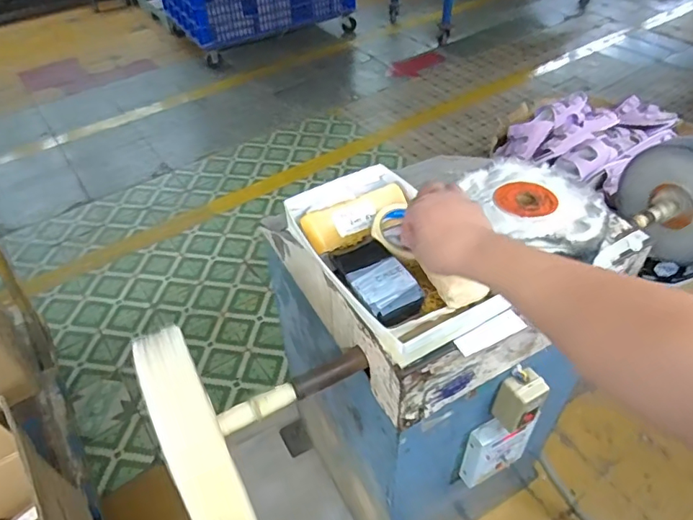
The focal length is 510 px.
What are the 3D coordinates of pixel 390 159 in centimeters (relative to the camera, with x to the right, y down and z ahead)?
(23.2, -53.6, 272.8)

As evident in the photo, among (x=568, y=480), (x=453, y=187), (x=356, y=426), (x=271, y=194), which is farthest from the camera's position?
(x=271, y=194)

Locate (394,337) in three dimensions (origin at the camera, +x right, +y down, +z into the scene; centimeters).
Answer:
(5.6, 9.1, 60.3)

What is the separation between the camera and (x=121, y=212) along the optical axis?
2510 mm

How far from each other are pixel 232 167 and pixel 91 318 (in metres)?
1.066

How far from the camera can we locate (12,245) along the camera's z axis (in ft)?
7.709

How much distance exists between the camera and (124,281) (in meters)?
2.141

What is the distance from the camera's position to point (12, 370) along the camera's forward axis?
1.307m

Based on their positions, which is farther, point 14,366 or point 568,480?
point 568,480

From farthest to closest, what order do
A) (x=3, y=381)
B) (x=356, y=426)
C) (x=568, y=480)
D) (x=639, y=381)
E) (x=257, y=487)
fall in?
(x=568, y=480)
(x=257, y=487)
(x=3, y=381)
(x=356, y=426)
(x=639, y=381)

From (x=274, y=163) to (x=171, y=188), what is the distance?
54.2cm

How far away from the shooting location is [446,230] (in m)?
0.548

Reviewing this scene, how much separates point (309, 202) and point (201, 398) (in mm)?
377

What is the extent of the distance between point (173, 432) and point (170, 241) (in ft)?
6.253

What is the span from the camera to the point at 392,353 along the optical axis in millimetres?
631

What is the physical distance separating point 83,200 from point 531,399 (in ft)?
8.080

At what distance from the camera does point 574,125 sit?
1.559 m

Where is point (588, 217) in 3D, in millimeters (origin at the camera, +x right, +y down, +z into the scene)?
(344, -61, 726)

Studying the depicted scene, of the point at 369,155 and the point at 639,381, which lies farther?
the point at 369,155

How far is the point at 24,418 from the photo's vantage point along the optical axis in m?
1.303

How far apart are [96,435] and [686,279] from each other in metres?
1.892

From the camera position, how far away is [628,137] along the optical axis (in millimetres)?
1632

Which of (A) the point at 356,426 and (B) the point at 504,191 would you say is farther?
(A) the point at 356,426
